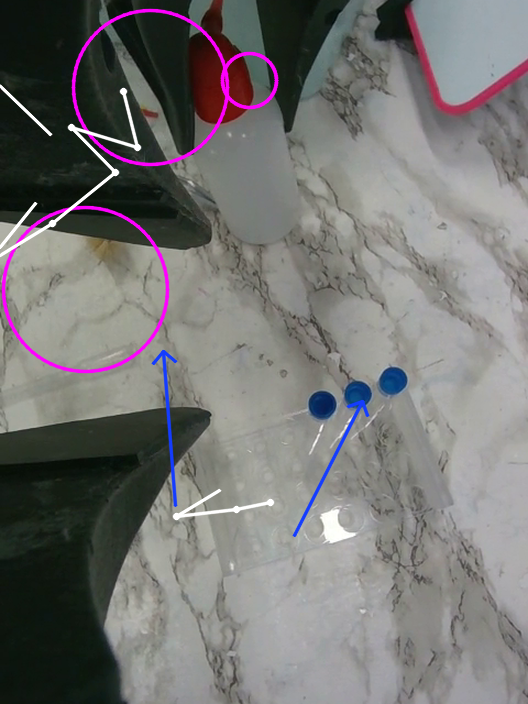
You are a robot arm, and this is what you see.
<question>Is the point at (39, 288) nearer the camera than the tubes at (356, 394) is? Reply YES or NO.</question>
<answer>NO</answer>
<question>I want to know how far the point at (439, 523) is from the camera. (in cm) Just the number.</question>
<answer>29.3</answer>
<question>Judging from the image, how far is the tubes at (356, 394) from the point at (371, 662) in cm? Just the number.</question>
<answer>16.0</answer>
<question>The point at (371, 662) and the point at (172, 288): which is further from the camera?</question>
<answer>point at (172, 288)</answer>
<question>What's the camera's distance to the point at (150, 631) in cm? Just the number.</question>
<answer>28.0</answer>
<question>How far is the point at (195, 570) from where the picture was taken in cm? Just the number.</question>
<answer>28.9</answer>
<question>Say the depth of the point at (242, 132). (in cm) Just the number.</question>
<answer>25.8</answer>
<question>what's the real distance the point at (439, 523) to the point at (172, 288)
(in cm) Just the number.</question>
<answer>23.7</answer>
